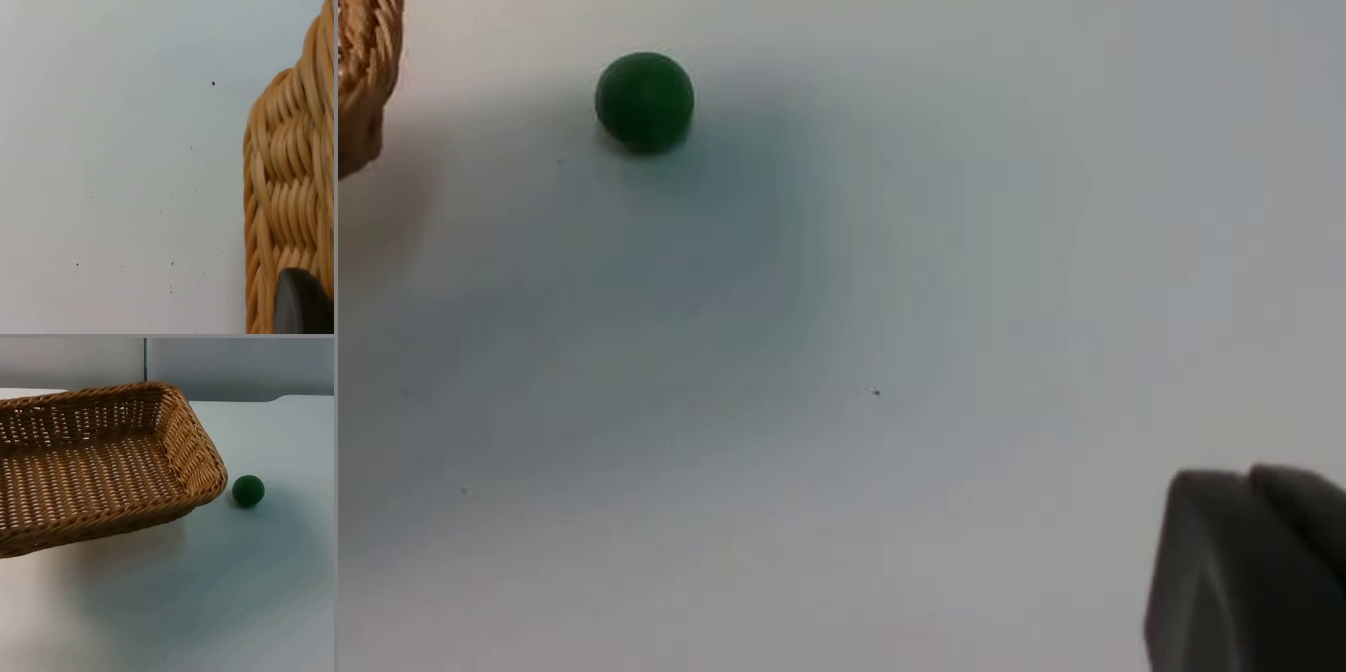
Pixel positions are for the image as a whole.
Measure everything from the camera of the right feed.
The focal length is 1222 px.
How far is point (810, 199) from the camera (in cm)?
53.2
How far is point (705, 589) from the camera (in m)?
0.417
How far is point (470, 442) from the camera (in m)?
0.463
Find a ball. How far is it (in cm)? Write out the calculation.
Pixel: (644, 102)
Edges: (644, 52), (644, 156)
Apparent span = 156 - 52 = 104 px
Actual span ≈ 4.6 cm
Depth = focal length × actual span / apparent span = 1222 × 4.6 / 104 = 54.0 cm
